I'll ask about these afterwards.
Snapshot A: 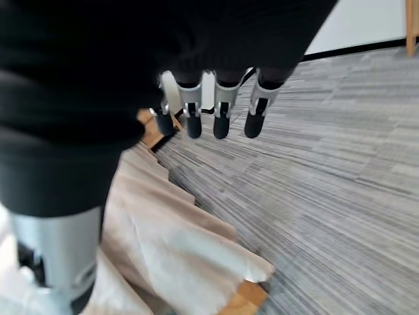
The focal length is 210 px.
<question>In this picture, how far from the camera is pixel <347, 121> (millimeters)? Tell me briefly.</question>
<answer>860 millimetres, roughly.</answer>
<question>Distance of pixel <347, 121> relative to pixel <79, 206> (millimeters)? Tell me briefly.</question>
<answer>Around 1044 millimetres, point to point.</answer>
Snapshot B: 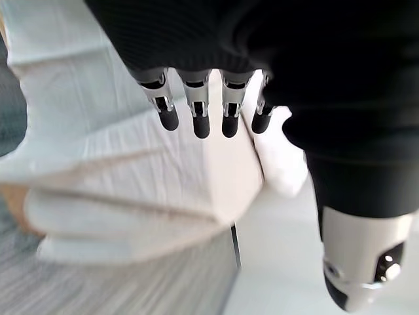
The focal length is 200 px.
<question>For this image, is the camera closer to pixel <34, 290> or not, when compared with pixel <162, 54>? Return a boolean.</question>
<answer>False</answer>
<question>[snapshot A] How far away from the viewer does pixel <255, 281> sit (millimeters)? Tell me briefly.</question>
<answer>The depth is 501 millimetres.</answer>
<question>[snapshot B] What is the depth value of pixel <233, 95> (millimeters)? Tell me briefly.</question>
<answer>Maybe 142 millimetres.</answer>
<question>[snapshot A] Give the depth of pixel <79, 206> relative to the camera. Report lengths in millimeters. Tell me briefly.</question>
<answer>Its depth is about 70 millimetres.</answer>
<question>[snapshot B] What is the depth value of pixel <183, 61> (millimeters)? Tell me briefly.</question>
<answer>It's roughly 78 millimetres from the lens.</answer>
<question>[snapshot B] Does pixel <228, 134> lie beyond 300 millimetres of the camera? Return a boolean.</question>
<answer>False</answer>
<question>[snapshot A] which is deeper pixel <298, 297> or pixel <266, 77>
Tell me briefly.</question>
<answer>Pixel <298, 297>.</answer>
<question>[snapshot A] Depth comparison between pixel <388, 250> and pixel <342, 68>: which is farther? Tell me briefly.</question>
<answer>Pixel <342, 68>, it's more distant.</answer>
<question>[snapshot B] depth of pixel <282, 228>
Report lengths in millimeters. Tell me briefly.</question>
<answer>The depth is 1548 millimetres.</answer>
